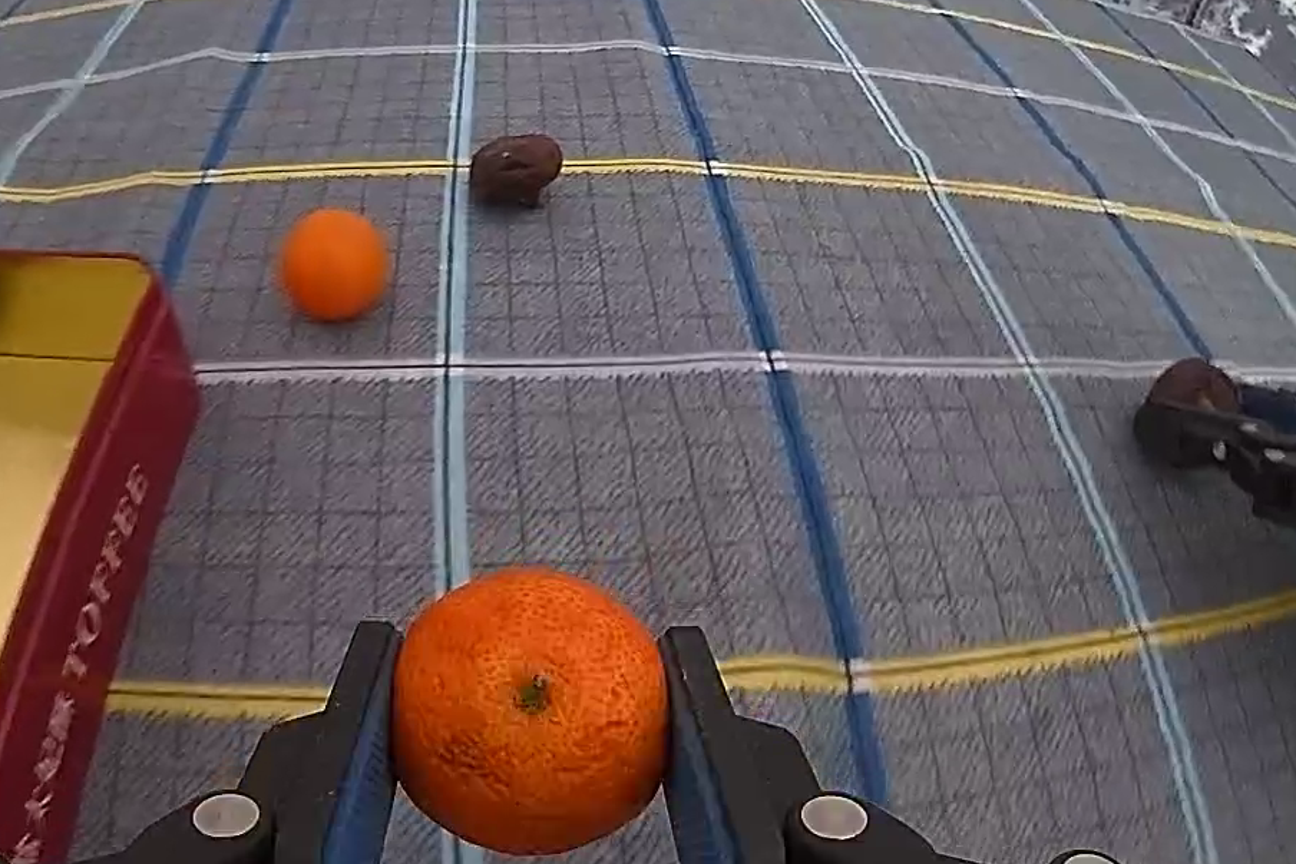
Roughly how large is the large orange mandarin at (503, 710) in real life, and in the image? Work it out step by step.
True size ≈ 3.1 cm
Opposite edges: (392, 710), (665, 710)
Size in pixels = 665 − 392 = 273 px
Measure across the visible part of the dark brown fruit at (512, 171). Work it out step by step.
True size ≈ 3.2 cm
Opposite edges: (470, 171), (559, 171)
Size in pixels = 559 − 470 = 89 px
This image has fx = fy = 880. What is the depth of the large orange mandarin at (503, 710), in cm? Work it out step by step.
Distance from the camera = focal length × true size / size in pixels = 880 × 3.1 / 273 = 10.0 cm
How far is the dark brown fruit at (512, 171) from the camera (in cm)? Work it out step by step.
Distance from the camera = focal length × true size / size in pixels = 880 × 3.2 / 89 = 31.6 cm
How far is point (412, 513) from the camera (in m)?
0.238
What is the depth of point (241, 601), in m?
0.219
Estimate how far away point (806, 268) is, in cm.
31.0
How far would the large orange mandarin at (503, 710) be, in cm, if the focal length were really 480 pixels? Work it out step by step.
Distance from the camera = focal length × true size / size in pixels = 480 × 3.1 / 273 = 5.5 cm
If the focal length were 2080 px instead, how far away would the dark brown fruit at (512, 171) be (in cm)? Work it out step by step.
Distance from the camera = focal length × true size / size in pixels = 2080 × 3.2 / 89 = 74.8 cm
